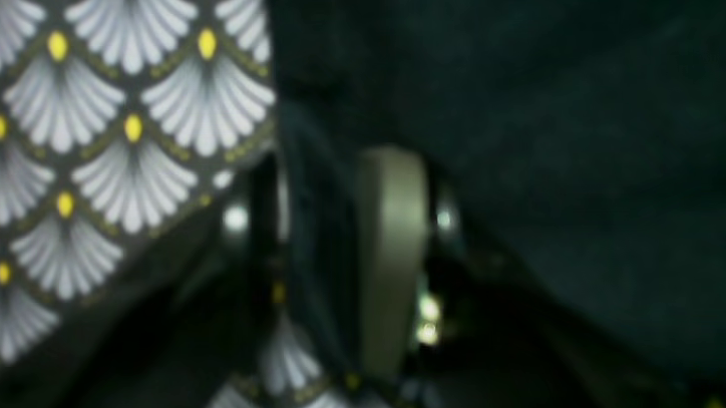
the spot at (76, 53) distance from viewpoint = 5.0 inches.
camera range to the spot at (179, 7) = 4.8 inches.
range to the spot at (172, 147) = 5.0 inches.
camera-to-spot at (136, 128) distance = 5.0 inches.
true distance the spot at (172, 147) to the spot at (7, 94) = 1.8 inches.
